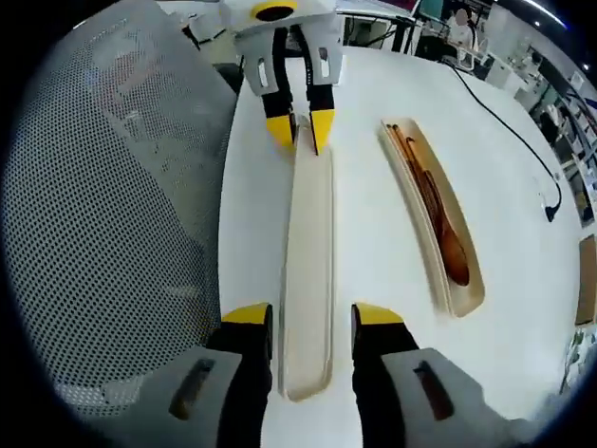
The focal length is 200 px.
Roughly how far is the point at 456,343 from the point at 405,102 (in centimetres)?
35.3

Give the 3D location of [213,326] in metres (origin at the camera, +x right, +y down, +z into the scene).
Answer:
(-0.082, 0.098, 0.161)

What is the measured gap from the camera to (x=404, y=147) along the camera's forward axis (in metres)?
0.205

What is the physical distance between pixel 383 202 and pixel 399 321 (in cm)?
13.1

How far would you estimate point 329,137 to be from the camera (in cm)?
22.3

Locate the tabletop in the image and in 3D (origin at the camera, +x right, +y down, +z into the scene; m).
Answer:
(374, 231), at (0.070, 0.007, 0.176)

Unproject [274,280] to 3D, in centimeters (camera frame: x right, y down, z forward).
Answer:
(-2.0, 4.7, 16.3)

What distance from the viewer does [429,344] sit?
0.431 feet

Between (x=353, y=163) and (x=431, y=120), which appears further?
(x=431, y=120)

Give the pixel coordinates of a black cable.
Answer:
(505,124)

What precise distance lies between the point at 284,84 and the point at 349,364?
0.803 ft

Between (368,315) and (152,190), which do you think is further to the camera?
(152,190)

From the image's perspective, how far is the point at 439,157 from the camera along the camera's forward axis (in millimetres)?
212

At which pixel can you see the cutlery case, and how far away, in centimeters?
(466, 296), 13.3 centimeters

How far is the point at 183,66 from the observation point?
16.3 cm

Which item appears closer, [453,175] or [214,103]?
[453,175]

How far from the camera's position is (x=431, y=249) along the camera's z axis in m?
0.160

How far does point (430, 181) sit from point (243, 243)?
20.4cm

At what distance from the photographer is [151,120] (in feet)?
0.444

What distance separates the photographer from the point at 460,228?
154 mm
